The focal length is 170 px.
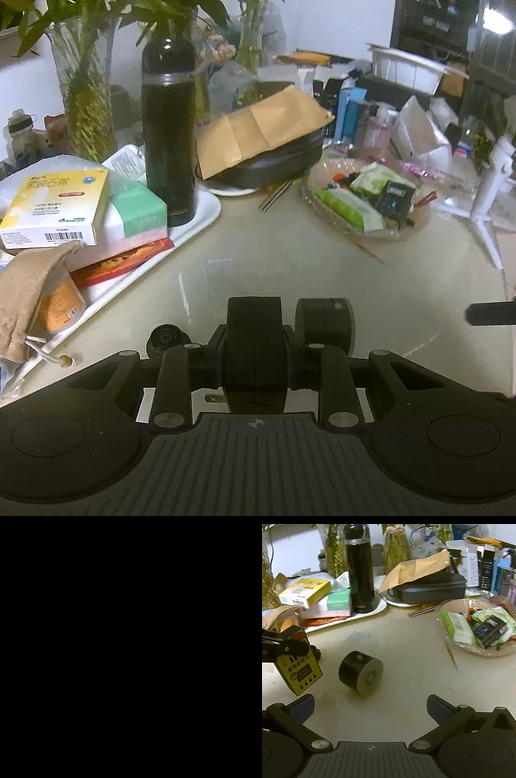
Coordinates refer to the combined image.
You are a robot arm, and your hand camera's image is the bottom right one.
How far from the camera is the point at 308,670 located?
0.217 metres

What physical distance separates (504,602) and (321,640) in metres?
0.495

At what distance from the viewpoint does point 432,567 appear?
0.371 m

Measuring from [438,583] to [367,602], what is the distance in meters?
0.195

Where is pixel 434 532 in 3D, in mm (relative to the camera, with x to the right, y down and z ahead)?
(315, -771, 905)

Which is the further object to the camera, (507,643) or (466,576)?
(466,576)

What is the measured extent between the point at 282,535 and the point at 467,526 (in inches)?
46.31

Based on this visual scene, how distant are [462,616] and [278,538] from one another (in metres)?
1.052

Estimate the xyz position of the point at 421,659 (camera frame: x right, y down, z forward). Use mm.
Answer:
(61, 16, 320)

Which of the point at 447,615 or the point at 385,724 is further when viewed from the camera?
the point at 447,615

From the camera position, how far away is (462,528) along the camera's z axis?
33.91 inches

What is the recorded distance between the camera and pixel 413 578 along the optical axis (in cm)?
39.0

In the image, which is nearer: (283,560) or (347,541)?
(347,541)

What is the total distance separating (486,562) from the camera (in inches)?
19.31

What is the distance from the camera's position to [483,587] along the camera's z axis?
55.5 centimetres

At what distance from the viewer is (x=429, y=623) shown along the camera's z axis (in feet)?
1.363

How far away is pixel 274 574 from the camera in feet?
2.682
